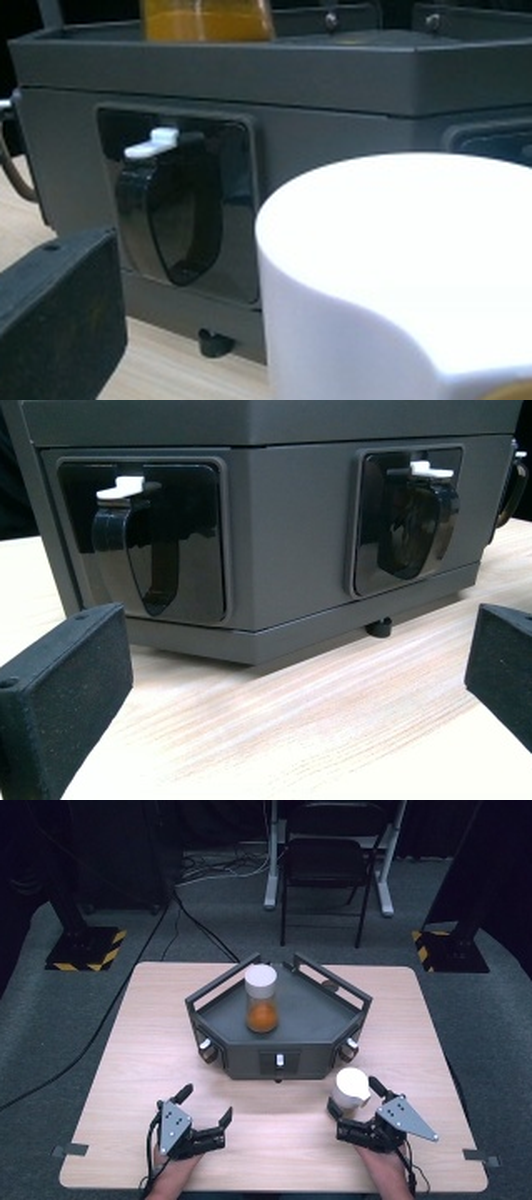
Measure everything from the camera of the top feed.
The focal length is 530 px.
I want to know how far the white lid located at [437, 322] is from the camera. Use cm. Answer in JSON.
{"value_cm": 6.0}
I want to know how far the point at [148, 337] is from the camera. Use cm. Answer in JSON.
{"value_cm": 27.3}
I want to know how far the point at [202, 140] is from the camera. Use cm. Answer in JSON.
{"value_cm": 20.5}
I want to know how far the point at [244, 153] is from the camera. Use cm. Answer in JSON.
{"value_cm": 19.7}
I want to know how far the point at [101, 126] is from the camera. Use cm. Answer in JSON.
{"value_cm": 23.7}
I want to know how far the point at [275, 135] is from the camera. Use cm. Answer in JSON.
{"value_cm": 18.8}
